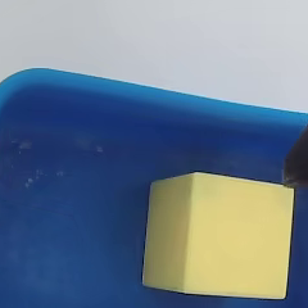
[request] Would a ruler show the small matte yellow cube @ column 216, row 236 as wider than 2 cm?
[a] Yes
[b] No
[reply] [a] Yes
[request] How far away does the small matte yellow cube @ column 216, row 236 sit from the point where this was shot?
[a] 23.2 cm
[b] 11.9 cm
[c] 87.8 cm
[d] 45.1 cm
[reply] [a] 23.2 cm
